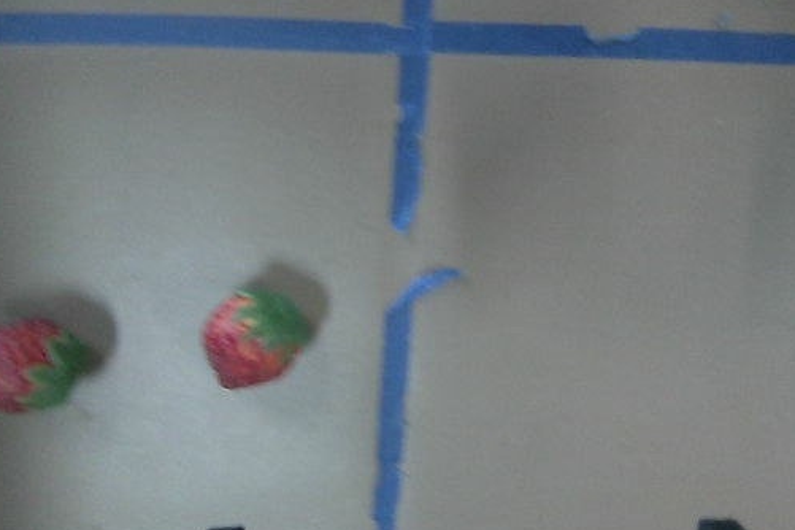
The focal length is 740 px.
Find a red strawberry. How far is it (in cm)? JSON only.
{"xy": [256, 332], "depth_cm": 22.8}
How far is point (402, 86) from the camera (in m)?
0.237
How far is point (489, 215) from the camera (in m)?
0.245
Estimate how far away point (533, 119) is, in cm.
23.8
